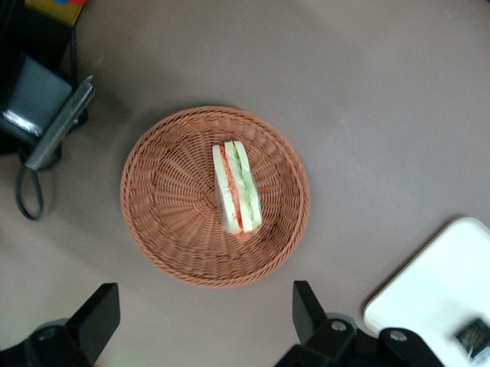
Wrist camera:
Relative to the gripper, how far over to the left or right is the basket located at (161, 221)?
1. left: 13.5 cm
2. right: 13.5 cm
1
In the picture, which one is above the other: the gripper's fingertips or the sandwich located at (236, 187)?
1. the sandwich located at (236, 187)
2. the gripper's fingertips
1
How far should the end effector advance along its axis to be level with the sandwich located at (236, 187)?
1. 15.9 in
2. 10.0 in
2
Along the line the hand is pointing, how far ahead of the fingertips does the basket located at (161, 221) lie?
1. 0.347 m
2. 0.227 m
1
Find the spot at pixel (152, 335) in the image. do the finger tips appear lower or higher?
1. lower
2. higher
2
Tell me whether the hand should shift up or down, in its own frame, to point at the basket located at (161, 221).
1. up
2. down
2
